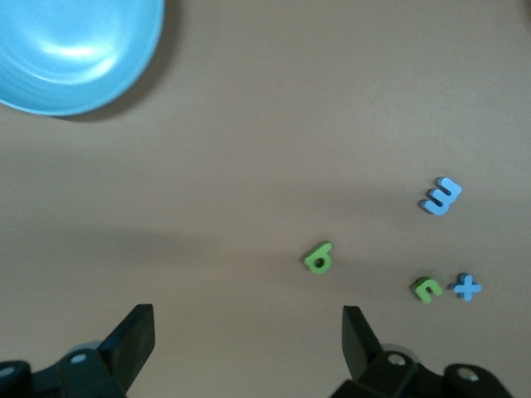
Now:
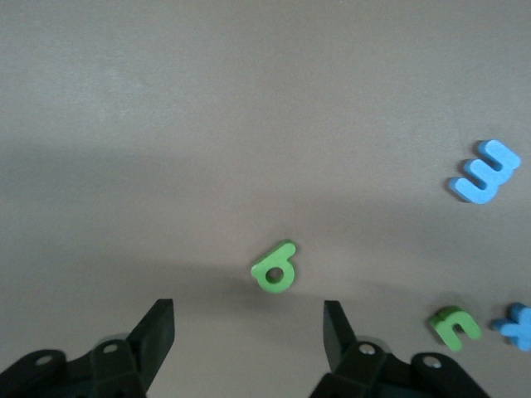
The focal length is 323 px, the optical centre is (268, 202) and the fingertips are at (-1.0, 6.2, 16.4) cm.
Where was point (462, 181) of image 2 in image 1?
[429, 202]
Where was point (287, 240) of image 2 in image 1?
[326, 241]
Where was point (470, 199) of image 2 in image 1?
[434, 212]
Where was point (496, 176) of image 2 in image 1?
[448, 198]
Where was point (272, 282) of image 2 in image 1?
[317, 267]
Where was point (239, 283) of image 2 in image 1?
[296, 268]
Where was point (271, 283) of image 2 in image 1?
[317, 267]
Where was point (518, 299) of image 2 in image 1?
[464, 270]
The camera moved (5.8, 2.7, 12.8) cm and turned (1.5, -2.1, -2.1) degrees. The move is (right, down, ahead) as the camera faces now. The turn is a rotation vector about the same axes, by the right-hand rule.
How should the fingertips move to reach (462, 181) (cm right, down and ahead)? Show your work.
Match in image 1: (429, 202)
Lens distortion: small
Corrected for the turn = (429, 202) rotated by (-1.5, 2.1, 2.1) degrees = (444, 217)
Parallax in y = 217 − 181 = 36 px
Pixels from centre = 217 − 202 = 15 px
Depth = (focal length × move down − pixels from centre × move ahead) ÷ parallax = (323 × 2.7 − 15 × 12.8) ÷ 36 = (872.1 − 192) ÷ 36 = 680.1 ÷ 36 = 18.9 cm
Right of the camera ≈ 11.5 cm
Down from the camera ≈ -1.3 cm
From the fingertips = (right, down, depth) − fingertips = (11.5, -1.3, 18.9) − (-1.0, 6.2, 16.4) = (12.5, -7.5, 2.5) cm
Would closing now pinch that exact spot? no
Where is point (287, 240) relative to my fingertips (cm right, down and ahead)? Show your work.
Match in image 1: (326, 241)
Lens distortion: small
Corrected for the turn = (326, 241) rotated by (-1.5, 2.1, 2.1) degrees = (337, 252)
Parallax in x = 337 − 287 = 50 px
Pixels from centre = 337 − 268 = 69 px
Depth = (focal length × move right − pixels from centre × move ahead) ÷ parallax = (323 × 5.8 − 69 × 12.8) ÷ 50 = (1873.4 − 883.2) ÷ 50 = 990.2 ÷ 50 = 19.8 cm
Right of the camera = (x − centre x) × depth ÷ focal length = (287 − 268) × 19.8 ÷ 323 = 1.2 cm
Down from the camera = (y − centre y) × depth ÷ focal length = (240 − 202) × 19.8 ÷ 323 = 2.3 cm
From the fingertips = (right, down, depth) − fingertips = (1.2, 2.3, 19.8) − (-1.0, 6.2, 16.4) = (2.2, -3.9, 3.4) cm
Would closing now pinch that exact spot? no
